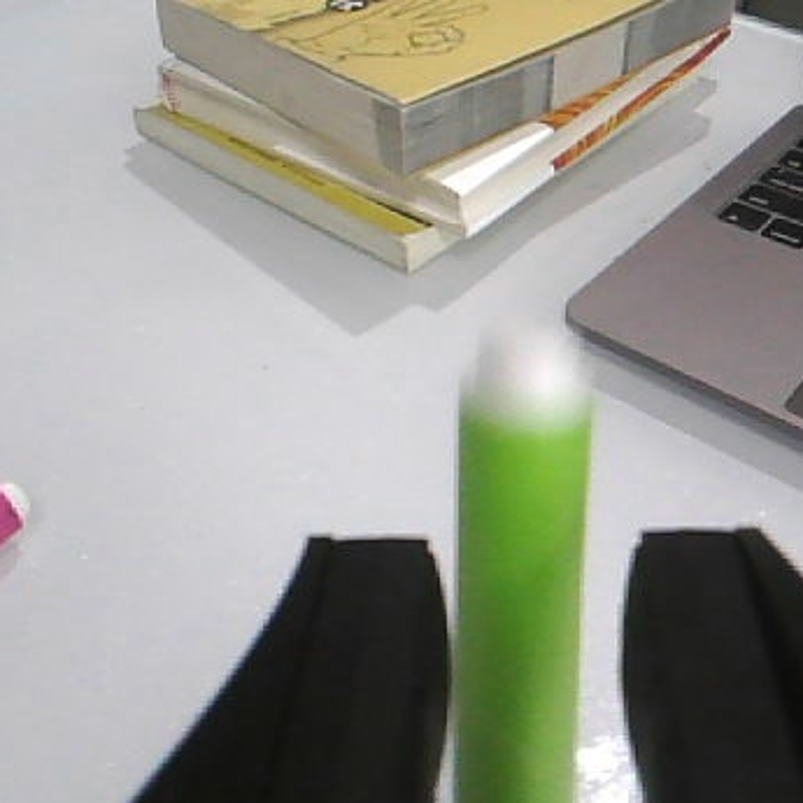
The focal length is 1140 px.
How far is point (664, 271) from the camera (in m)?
0.422
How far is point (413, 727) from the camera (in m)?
0.084
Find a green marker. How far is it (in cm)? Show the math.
Position in the image: (524, 403)
Endpoints: (458, 609), (579, 613)
Size in pixels = sqrt((579 - 458)^2 + (613 - 609)^2) = 121 px
True size: about 1.2 cm
Distance = focal length * true size / size in pixels = 1140 * 1.2 / 121 = 11.3 cm
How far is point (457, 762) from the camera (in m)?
0.117
